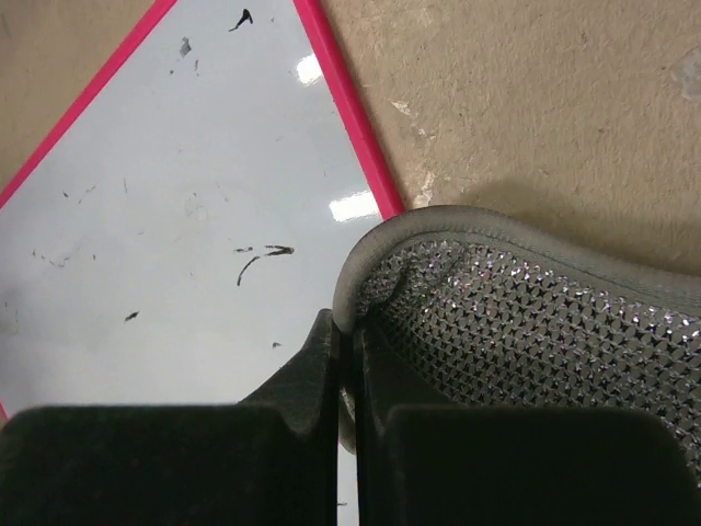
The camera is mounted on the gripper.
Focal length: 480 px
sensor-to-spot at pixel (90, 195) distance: 22.8 centimetres
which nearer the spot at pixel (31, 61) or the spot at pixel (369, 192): The spot at pixel (369, 192)
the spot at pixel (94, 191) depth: 22.4 centimetres
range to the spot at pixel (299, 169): 15.4 centimetres
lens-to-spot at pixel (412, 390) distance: 8.3 centimetres
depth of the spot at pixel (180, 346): 22.0 centimetres
